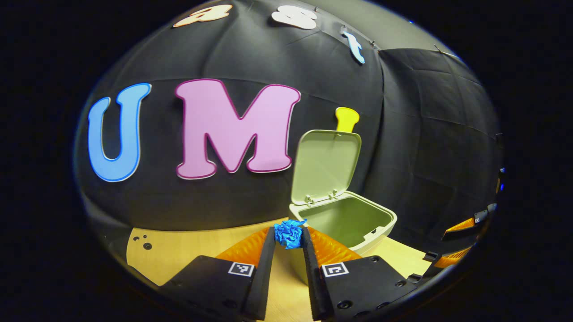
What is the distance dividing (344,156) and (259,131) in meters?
0.240

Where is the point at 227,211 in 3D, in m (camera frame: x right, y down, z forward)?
(-0.206, 0.181, 0.439)

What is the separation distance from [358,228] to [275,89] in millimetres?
513

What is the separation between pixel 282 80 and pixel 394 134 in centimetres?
71.5

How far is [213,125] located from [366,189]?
0.900 meters

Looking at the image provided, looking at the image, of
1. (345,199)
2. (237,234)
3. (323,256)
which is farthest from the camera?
(237,234)

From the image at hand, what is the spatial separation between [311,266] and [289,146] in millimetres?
412

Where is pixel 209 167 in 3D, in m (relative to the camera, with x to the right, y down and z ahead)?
(-0.214, 0.006, 0.352)

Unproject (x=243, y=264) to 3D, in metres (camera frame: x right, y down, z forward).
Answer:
(-0.026, 0.068, 0.063)

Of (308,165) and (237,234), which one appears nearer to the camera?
(308,165)

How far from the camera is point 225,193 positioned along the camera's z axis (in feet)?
1.341

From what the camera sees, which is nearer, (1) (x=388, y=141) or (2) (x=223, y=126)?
(2) (x=223, y=126)

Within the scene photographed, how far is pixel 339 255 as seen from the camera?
7.8 centimetres

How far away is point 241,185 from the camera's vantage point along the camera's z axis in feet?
1.400

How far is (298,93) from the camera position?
1.291 ft

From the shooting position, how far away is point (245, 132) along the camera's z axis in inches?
14.49

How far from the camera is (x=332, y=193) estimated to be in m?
0.364

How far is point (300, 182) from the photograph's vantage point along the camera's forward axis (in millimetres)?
309

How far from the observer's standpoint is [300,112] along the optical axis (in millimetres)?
428

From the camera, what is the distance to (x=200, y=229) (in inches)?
16.62

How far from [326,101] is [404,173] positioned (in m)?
0.642

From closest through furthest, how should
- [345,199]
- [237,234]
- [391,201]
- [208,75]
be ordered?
[208,75]
[345,199]
[237,234]
[391,201]

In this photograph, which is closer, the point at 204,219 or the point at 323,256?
the point at 323,256
